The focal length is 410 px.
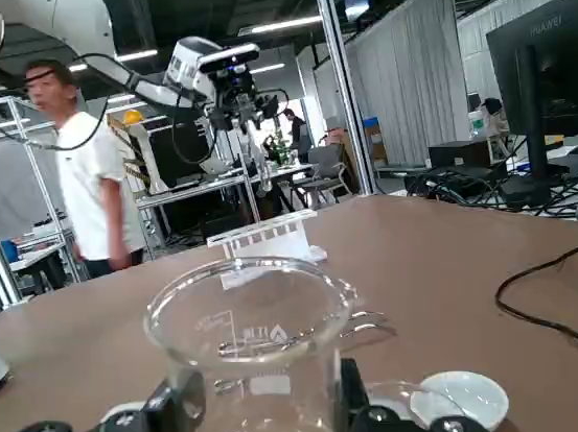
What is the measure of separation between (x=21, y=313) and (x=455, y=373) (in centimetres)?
106.8

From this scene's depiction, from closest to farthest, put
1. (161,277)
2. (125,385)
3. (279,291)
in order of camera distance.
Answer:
(279,291) → (125,385) → (161,277)

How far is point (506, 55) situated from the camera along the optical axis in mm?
1107

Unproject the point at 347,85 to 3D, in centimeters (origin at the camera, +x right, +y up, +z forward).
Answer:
(19.2, 42.9, 133.9)

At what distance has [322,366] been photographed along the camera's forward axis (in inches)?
4.39

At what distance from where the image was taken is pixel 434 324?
462 mm

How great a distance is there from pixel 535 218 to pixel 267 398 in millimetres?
766

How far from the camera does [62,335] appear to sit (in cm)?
76.2

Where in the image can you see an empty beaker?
(253, 332)

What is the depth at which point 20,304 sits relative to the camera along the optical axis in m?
1.126

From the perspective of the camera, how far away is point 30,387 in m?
0.570

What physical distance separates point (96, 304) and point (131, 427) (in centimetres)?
92.1

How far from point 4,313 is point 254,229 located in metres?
0.758

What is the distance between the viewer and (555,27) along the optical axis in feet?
3.065

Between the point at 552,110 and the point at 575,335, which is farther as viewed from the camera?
the point at 552,110

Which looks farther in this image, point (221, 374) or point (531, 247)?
point (531, 247)

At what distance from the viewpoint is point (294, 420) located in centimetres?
11.2

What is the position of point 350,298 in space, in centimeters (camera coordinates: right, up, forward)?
(2.0, -2.7, 12.9)
